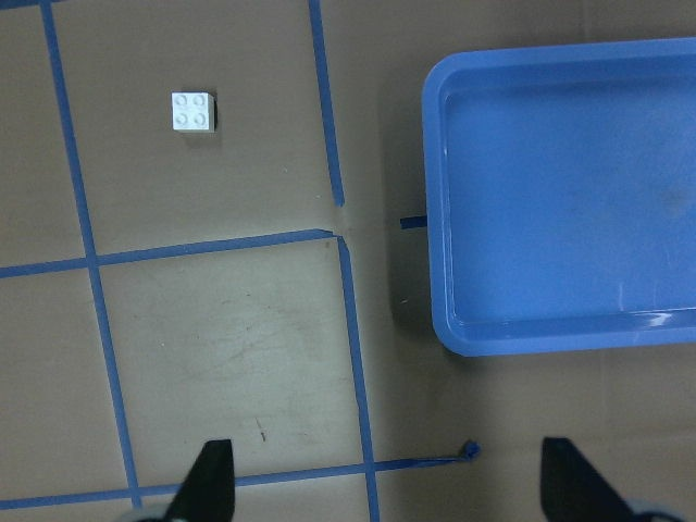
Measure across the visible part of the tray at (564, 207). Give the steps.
Actual span ≈ 26.7 cm
Opposite edges: (557, 47), (572, 350)
Apparent span = √((572 − 557)² + (350 − 47)²) = 303 px
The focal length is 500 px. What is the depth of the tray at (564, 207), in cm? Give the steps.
Depth = focal length × actual span / apparent span = 500 × 26.7 / 303 = 44.1 cm
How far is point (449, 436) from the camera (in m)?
0.503
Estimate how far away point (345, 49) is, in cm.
45.7
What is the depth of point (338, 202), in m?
0.475
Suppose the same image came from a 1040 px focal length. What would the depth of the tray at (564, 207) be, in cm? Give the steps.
Depth = focal length × actual span / apparent span = 1040 × 26.7 / 303 = 91.6 cm
